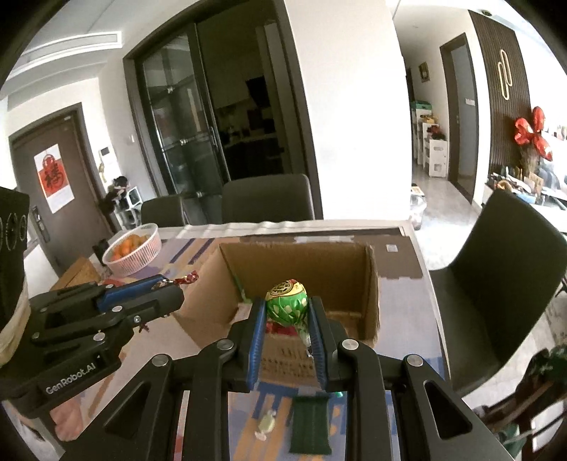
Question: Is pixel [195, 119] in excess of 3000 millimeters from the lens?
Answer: no

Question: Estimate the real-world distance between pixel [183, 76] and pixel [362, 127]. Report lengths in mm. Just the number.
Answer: 1418

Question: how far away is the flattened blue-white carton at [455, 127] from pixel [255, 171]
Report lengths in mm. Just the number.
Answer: not in this picture

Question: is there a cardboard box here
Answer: yes

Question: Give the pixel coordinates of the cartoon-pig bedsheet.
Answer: not in the image

